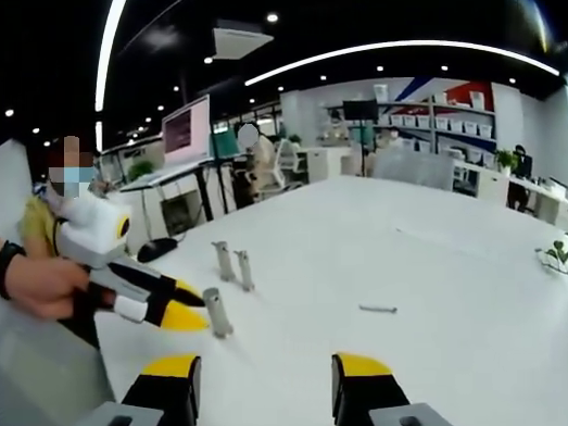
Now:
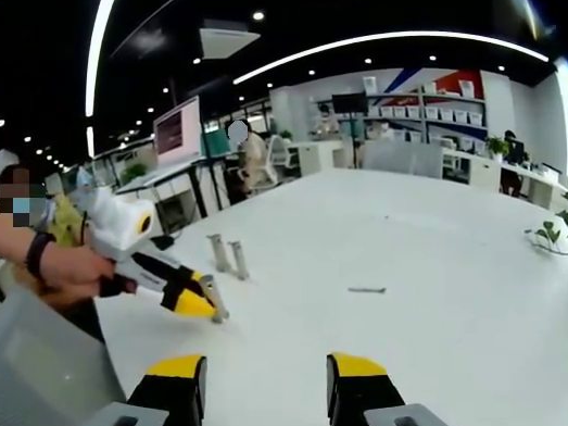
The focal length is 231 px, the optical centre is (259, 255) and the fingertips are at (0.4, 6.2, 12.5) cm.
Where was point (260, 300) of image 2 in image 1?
[264, 313]
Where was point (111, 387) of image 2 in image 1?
[105, 397]
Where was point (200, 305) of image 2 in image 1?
[191, 318]
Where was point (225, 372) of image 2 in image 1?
[227, 388]
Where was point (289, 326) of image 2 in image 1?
[295, 343]
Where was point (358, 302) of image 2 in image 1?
[367, 320]
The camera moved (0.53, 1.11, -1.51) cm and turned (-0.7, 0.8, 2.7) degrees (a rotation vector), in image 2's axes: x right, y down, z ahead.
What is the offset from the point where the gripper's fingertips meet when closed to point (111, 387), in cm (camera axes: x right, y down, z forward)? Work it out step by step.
Match in image 1: (105, 397)
Lens distortion: too large to triangulate
Depth by eye: about 21.3 cm
Right of the camera: about -19.0 cm
Down from the camera: about 16.9 cm
From the fingertips = (right, down, depth) - fingertips = (-19.0, 16.9, 21.3) - (0.4, 6.2, 12.5) = (-19.4, 10.7, 8.8) cm
If I closed now, would that point be between the fingertips? no
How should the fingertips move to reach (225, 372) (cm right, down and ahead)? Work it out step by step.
Match in image 1: (227, 388)
Lens distortion: too large to triangulate
Depth by eye: about 22.0 cm
Right of the camera: about -3.6 cm
Down from the camera: about 12.4 cm
From the fingertips = (right, down, depth) - fingertips = (-3.6, 12.4, 22.0) - (0.4, 6.2, 12.5) = (-4.0, 6.2, 9.5) cm
If I closed now, would that point be between the fingertips? no
